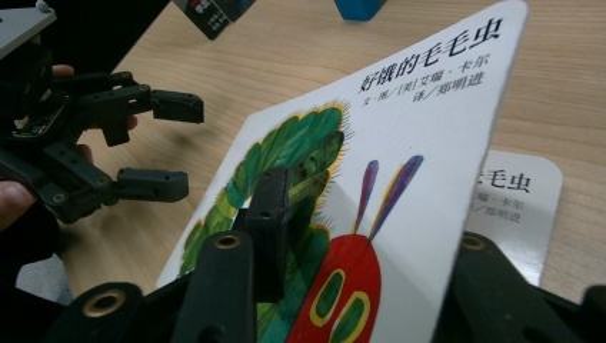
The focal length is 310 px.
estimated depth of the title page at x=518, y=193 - 13 cm
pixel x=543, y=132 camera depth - 14 cm
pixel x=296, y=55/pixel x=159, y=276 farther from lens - pixel x=296, y=55
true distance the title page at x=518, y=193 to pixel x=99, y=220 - 33 cm
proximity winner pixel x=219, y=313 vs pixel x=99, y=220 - pixel x=219, y=313
